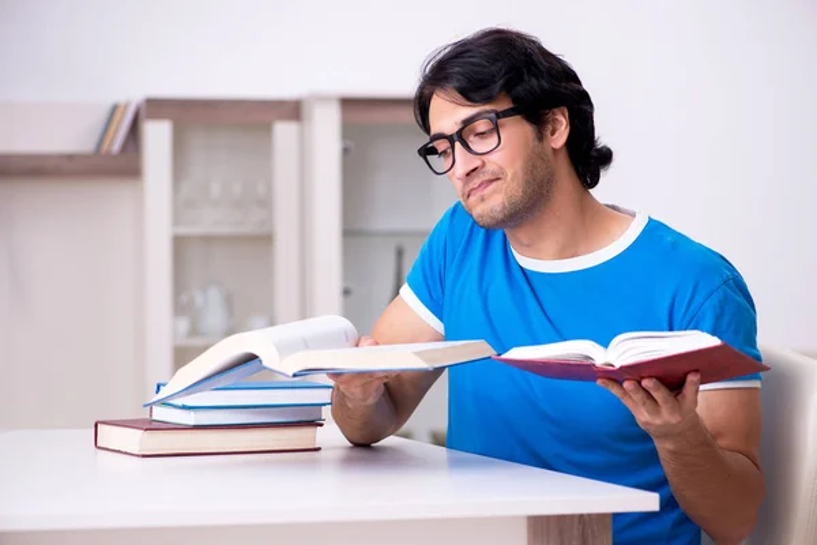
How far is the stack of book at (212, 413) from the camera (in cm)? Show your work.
Edges: (93, 425), (324, 416)
Real span ≈ 26.9 cm
Span in the image = √((324 − 93)² + (425 − 416)²) = 231 px
Focal length ≈ 1980 px
Distance from the camera = focal length × real span / span in the image = 1980 × 26.9 / 231 = 230.6 cm
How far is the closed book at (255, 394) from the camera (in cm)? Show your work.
Edges: (159, 403), (330, 399)
Real span ≈ 20.0 cm
Span in the image = √((330 − 159)² + (403 − 399)²) = 171 px
Distance from the camera = focal length × real span / span in the image = 1980 × 20.0 / 171 = 231.6 cm
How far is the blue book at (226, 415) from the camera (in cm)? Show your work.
Edges: (150, 415), (324, 416)
Real span ≈ 20.3 cm
Span in the image = √((324 − 150)² + (416 − 415)²) = 174 px
Distance from the camera = focal length × real span / span in the image = 1980 × 20.3 / 174 = 231.0 cm
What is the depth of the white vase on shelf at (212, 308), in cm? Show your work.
Edges: (212, 284), (212, 338)
Real span ≈ 12.7 cm
Span in the image = 338 − 284 = 54 px
Distance from the camera = focal length × real span / span in the image = 1980 × 12.7 / 54 = 465.7 cm
